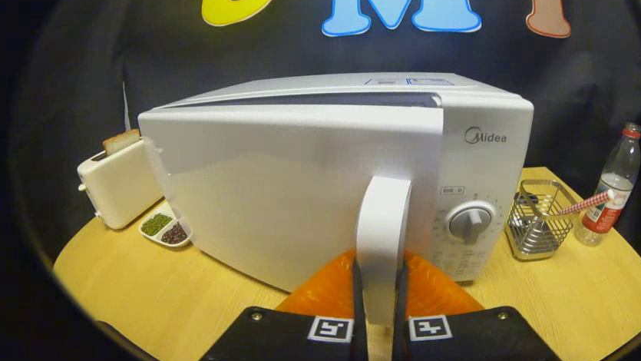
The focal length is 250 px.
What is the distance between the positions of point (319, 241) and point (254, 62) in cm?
56.6

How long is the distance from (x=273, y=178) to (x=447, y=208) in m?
0.13

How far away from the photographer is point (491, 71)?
0.39m

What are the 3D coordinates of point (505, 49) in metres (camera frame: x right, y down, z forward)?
(0.370, -0.311, 0.347)

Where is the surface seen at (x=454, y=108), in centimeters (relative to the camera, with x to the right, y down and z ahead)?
(8.1, -5.0, 13.2)

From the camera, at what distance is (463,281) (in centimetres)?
24.4

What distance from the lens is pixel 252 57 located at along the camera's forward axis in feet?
1.80

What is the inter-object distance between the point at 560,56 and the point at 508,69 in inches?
5.85

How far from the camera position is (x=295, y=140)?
13.1 cm

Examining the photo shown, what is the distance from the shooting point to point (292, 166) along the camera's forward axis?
0.468 feet

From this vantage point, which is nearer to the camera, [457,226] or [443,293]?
[443,293]

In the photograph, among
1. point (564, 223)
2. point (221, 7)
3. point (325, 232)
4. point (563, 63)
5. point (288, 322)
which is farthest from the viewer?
point (221, 7)

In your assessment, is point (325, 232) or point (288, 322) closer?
point (288, 322)

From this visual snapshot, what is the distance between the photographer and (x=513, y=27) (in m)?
0.31

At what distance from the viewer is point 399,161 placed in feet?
0.38

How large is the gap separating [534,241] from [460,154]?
8.52 inches

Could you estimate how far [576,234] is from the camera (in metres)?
0.23

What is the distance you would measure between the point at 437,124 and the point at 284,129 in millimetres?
78

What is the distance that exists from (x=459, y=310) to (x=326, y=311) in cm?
5.2

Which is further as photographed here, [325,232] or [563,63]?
[563,63]

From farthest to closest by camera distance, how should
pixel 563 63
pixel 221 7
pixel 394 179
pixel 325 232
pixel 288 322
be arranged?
pixel 221 7
pixel 563 63
pixel 325 232
pixel 394 179
pixel 288 322

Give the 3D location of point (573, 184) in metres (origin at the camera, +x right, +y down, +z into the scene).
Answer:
(0.637, 0.040, 0.401)

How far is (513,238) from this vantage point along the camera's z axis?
0.26m
